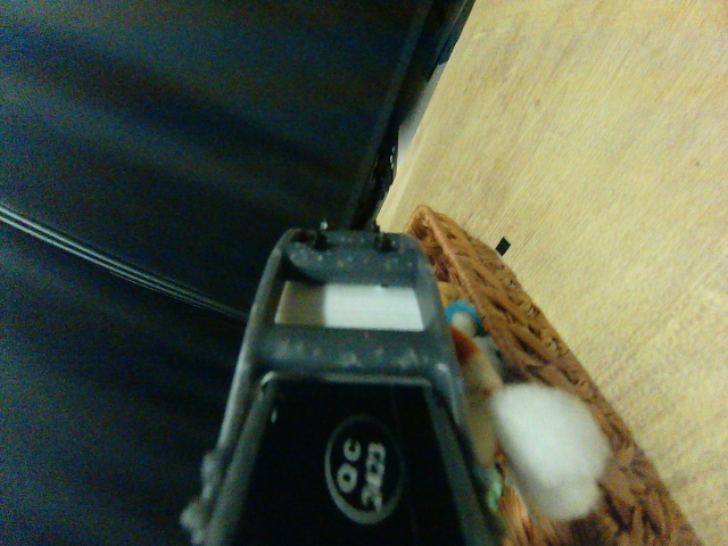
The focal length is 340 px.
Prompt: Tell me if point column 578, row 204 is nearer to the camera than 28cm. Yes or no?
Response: yes

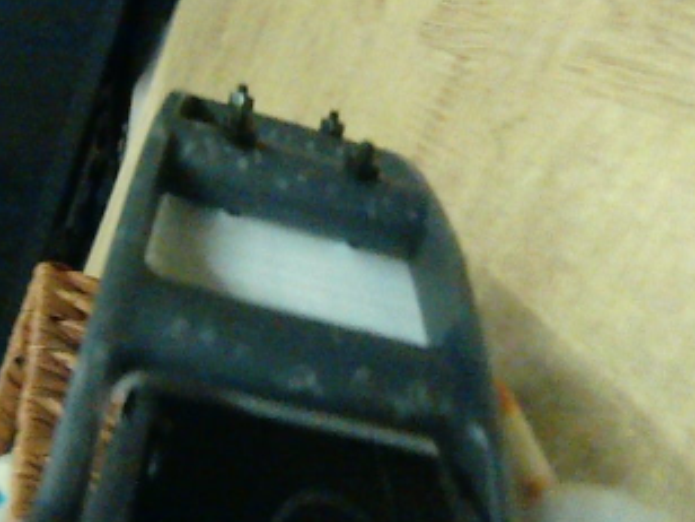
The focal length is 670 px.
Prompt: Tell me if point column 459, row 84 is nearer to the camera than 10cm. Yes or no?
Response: no

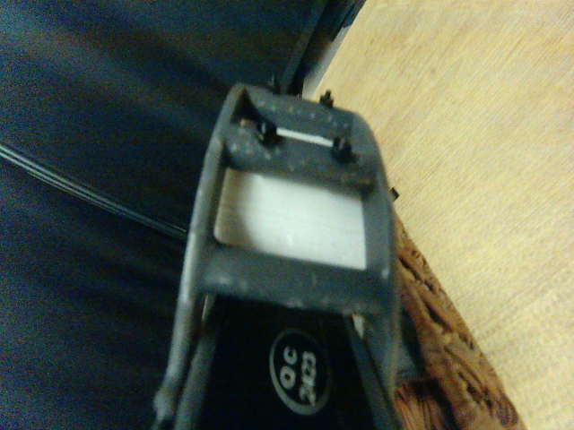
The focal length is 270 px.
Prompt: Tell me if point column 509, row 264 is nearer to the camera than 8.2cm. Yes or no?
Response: no

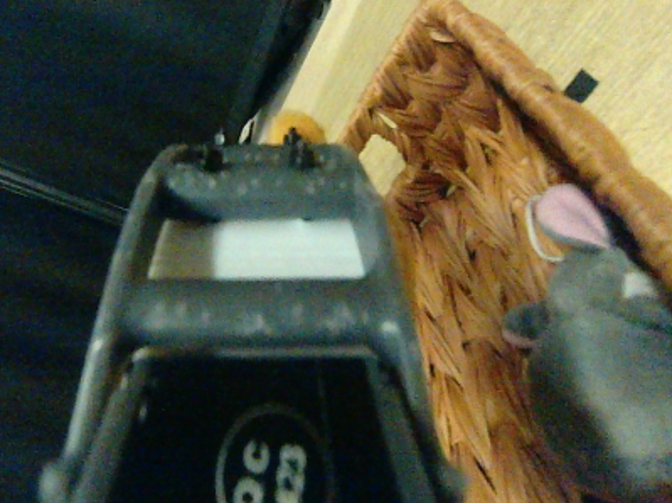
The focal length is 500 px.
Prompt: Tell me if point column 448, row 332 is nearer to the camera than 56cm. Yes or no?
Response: yes

